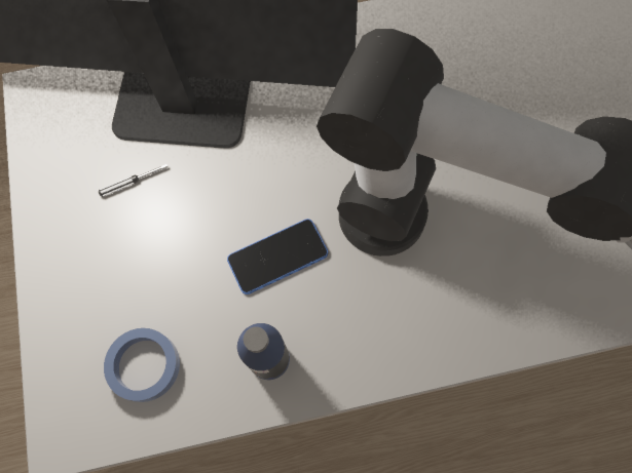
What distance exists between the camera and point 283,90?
1068mm

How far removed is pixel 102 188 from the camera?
1000mm

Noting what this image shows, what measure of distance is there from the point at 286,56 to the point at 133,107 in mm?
304

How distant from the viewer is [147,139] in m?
1.033

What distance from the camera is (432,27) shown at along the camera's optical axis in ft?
3.617

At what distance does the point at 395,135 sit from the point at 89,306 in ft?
1.867

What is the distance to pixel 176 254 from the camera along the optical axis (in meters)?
0.972

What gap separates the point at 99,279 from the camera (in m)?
0.962

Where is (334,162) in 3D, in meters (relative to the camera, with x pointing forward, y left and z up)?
(1.018, -0.030, 0.121)

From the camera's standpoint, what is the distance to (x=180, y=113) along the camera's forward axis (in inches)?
41.23

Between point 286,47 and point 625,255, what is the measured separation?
60.2 centimetres

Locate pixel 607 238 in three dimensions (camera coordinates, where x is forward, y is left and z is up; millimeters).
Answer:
(770, -365, -3)

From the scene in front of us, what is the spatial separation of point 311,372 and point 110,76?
24.52 inches

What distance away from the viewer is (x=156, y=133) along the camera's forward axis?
1035 millimetres

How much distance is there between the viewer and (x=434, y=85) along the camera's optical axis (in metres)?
0.674

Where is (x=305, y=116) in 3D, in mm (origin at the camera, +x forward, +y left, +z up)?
(1049, 17, 203)

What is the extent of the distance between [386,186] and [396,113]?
169 mm
